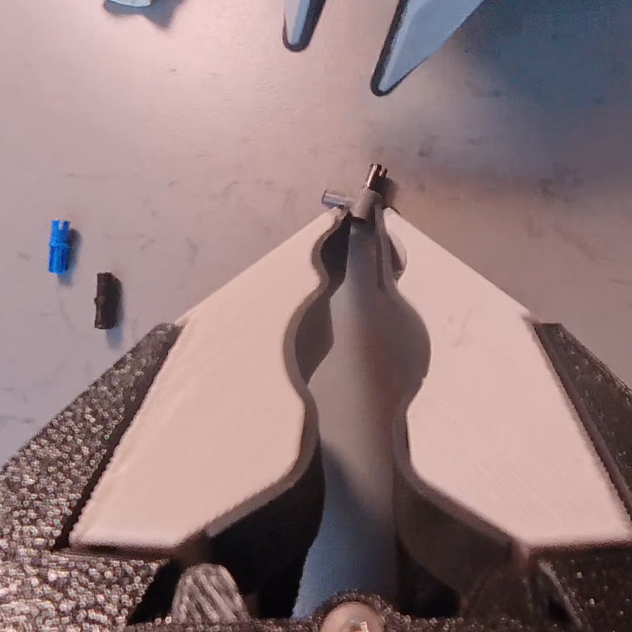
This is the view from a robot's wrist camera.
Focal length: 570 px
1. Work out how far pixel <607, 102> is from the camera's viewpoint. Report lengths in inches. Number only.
5.5
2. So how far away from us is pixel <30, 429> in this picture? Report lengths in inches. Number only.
6.8
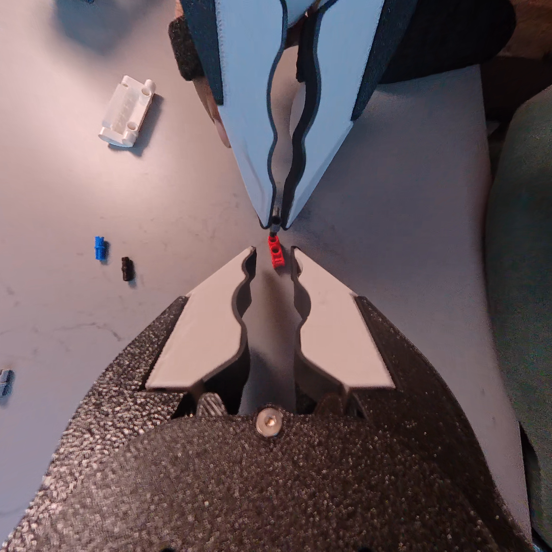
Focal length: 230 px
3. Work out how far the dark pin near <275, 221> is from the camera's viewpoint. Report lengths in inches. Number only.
5.8
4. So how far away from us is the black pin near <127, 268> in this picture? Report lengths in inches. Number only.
6.0
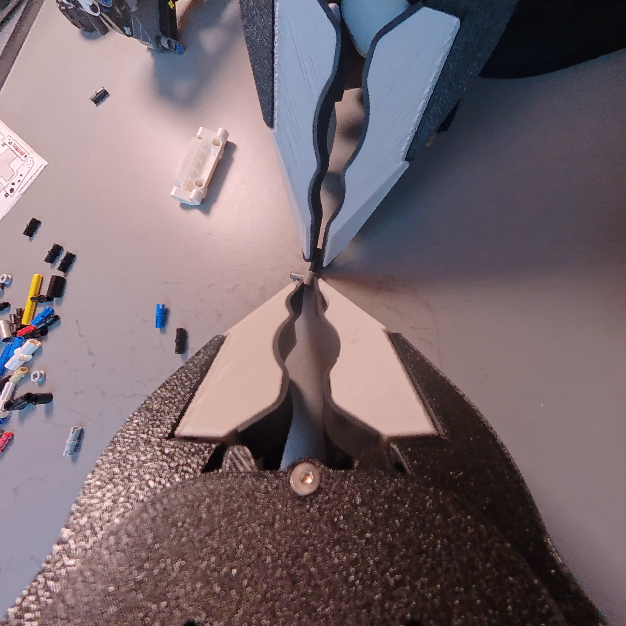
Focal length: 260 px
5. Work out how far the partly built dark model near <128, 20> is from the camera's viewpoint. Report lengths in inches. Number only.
7.9
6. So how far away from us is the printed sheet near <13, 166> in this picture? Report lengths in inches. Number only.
9.5
